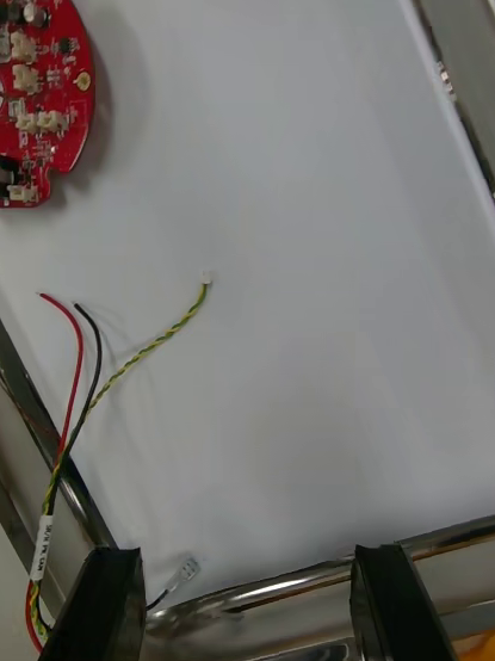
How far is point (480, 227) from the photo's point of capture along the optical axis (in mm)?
172

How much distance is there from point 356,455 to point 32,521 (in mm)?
143

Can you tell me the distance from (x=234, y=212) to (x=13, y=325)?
0.12 metres

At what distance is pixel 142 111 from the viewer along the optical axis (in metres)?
0.19

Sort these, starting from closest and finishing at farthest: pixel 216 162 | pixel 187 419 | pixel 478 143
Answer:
pixel 478 143, pixel 216 162, pixel 187 419

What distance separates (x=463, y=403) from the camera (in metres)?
0.18

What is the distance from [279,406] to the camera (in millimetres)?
199

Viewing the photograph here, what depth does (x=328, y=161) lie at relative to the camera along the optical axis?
0.583 ft

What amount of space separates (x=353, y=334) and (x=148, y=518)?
130 mm

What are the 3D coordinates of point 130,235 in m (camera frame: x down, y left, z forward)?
(-0.040, 0.049, 0.198)

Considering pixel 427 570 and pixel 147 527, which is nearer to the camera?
pixel 427 570

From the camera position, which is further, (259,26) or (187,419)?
(187,419)

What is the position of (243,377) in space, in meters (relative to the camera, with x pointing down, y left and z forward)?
(0.020, 0.002, 0.200)

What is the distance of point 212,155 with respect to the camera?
0.19 meters

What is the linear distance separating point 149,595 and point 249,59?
0.24m

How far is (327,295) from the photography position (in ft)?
0.61

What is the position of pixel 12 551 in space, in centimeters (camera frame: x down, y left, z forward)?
(11.8, 12.6, 25.0)

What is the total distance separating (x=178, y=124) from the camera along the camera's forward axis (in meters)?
0.19

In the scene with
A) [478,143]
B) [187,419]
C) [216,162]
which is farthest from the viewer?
[187,419]

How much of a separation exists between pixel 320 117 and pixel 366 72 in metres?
0.02

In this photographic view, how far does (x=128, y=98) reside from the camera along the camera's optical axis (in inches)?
7.41

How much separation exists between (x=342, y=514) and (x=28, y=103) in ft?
0.70

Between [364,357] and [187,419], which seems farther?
[187,419]
